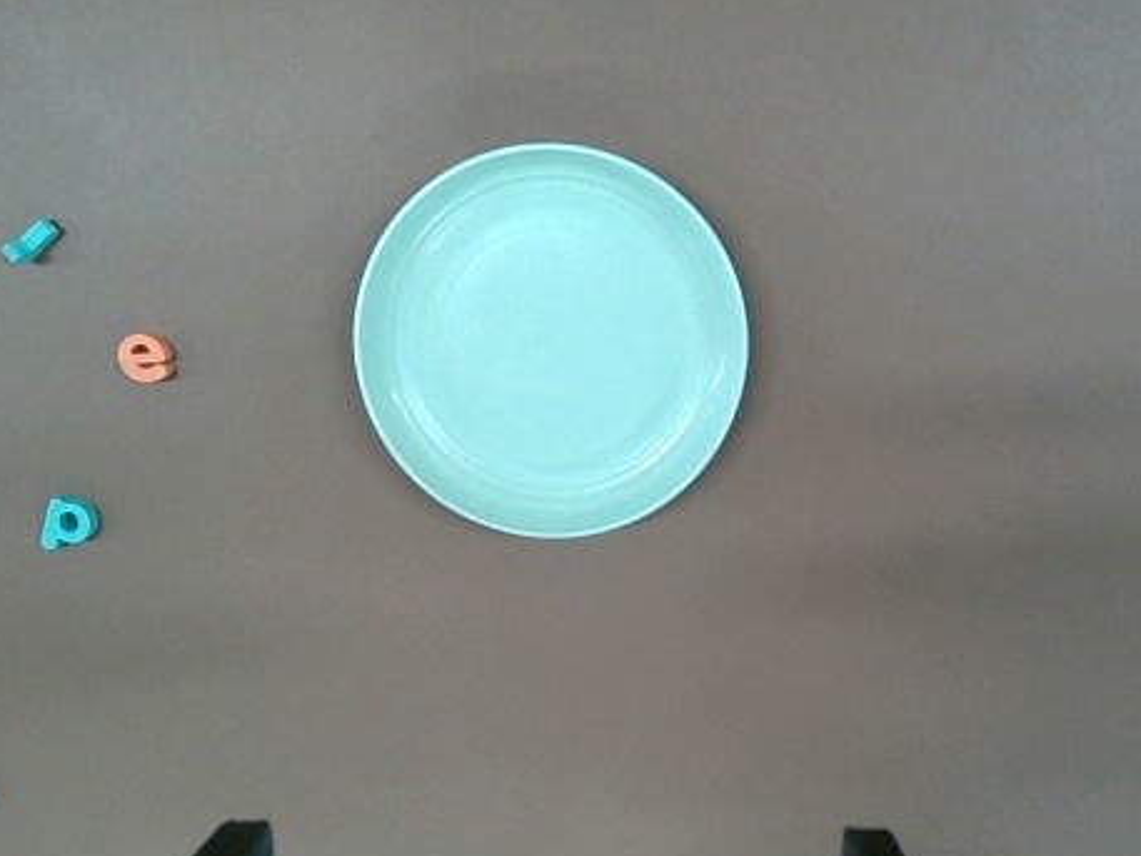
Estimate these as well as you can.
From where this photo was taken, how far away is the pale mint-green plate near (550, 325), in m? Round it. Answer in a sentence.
Seen from the camera, the pale mint-green plate near (550, 325) lies at a depth of 0.50 metres.
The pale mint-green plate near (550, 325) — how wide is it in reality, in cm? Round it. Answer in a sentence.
The true width of the pale mint-green plate near (550, 325) is 20 centimetres.
